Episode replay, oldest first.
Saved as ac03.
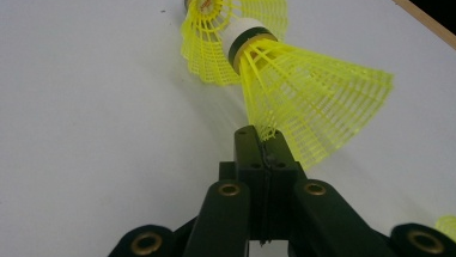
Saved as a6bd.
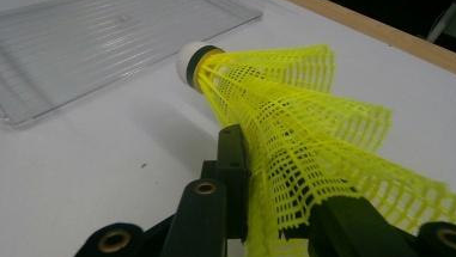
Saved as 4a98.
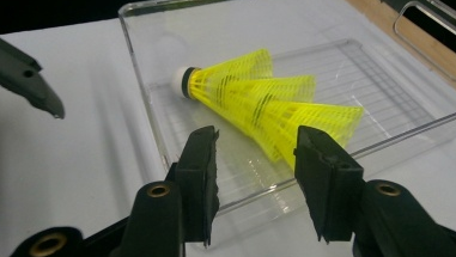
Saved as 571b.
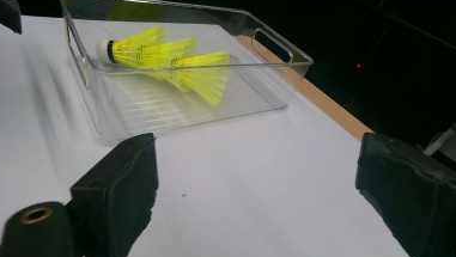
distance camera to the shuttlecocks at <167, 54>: 30.2 centimeters
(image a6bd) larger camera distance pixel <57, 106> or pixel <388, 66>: pixel <388, 66>
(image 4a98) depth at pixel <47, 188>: 17.9 centimeters
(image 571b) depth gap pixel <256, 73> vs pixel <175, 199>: 6.2 centimeters
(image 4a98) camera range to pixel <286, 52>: 28.5 centimeters
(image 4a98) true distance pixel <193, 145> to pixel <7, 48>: 9.0 centimeters
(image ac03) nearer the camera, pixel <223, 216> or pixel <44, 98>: pixel <223, 216>
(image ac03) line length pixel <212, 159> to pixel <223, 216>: 7.6 centimeters
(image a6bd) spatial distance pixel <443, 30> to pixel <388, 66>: 141.4 centimeters
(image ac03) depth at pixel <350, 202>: 14.2 centimeters
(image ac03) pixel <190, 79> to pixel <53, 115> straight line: 7.6 centimeters
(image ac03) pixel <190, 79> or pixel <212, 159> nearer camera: pixel <212, 159>
